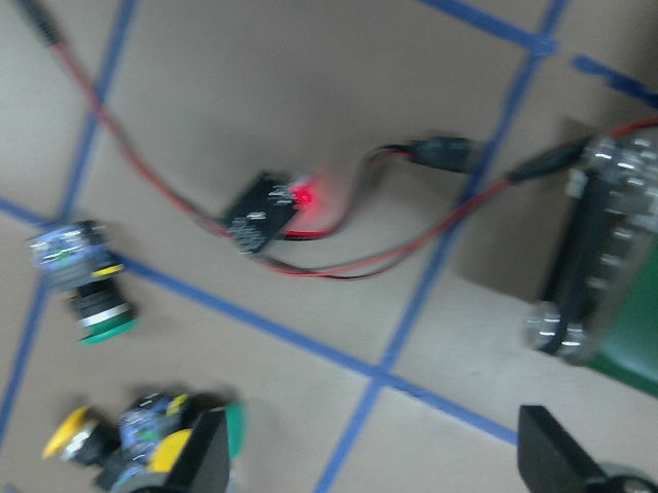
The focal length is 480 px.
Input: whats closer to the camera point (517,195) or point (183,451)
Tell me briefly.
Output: Comparing how far point (517,195) and point (183,451) are from the camera, the nearer is point (183,451).
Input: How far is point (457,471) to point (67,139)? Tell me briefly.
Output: A string stretched from point (457,471) to point (67,139) would measure 36.2 centimetres.
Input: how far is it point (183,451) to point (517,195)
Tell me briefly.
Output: The straight-line distance between point (183,451) and point (517,195) is 25.6 centimetres.
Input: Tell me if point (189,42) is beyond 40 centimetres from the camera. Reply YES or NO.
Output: NO
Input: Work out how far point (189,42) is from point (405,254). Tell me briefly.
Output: The real-world distance between point (189,42) and point (405,254) is approximately 19.6 centimetres.
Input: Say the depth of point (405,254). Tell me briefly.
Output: Point (405,254) sits 31.8 centimetres from the camera.
